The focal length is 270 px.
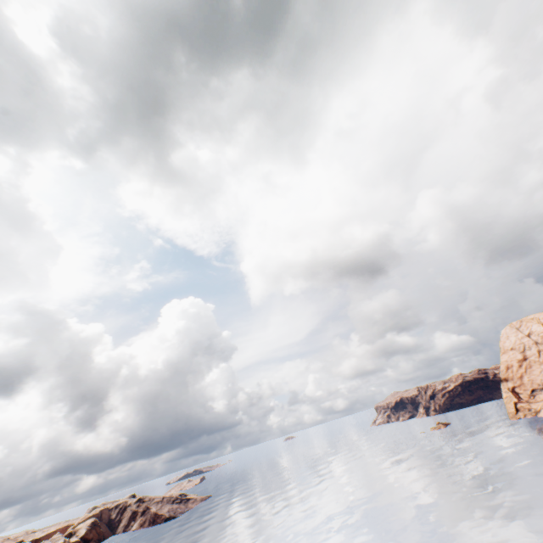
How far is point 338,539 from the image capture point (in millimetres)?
46188

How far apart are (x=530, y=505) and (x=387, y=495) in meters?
27.9

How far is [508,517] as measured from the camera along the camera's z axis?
36.9 m

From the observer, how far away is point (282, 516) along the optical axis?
6625 cm

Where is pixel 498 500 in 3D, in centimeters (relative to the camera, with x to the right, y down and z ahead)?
(3532, 3558, 4225)

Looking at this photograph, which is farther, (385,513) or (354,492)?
(354,492)

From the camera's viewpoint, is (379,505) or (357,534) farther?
(379,505)

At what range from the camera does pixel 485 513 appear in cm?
3969

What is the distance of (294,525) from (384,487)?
22509mm

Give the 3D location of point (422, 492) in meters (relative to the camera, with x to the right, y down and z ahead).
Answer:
(30.10, 43.93, 53.97)

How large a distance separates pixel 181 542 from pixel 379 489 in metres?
53.6

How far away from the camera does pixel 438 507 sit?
151 feet

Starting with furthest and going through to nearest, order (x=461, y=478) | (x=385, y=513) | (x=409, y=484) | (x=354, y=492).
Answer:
(x=354, y=492), (x=409, y=484), (x=461, y=478), (x=385, y=513)

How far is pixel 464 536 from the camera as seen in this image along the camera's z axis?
118ft

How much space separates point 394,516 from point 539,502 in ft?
70.9

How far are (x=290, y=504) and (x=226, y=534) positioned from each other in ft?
58.4

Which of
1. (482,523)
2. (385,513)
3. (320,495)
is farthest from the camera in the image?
(320,495)

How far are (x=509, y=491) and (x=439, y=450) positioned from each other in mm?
41397

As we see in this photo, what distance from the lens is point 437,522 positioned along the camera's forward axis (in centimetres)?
4156

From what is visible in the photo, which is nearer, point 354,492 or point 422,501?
point 422,501

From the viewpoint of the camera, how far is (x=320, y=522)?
55594 millimetres

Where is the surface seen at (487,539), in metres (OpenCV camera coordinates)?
(27.09, 33.58, 34.06)

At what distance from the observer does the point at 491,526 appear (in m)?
36.3
